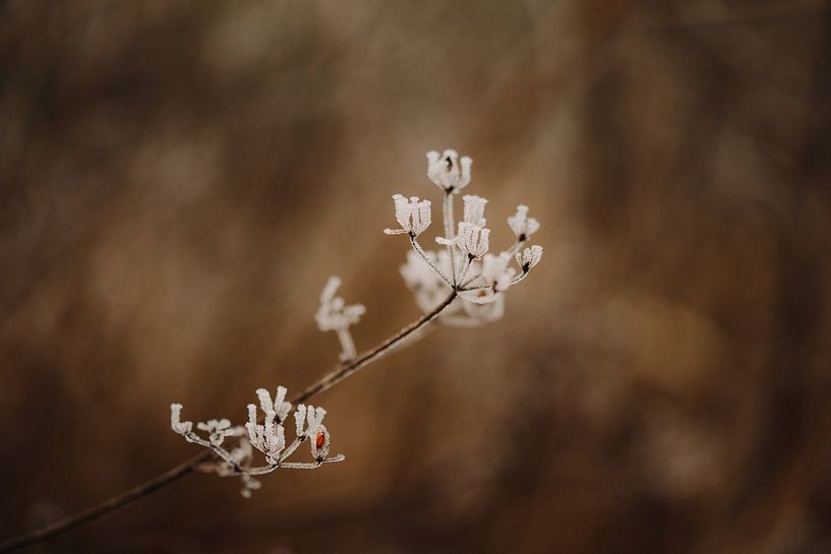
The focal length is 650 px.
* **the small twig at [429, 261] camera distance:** 11.4 cm
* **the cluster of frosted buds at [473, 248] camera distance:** 11.4 cm
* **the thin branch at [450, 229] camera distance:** 12.1 cm
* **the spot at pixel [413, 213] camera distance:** 11.6 cm
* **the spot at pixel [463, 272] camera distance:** 11.5 cm
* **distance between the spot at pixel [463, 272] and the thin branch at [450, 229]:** 1.0 cm
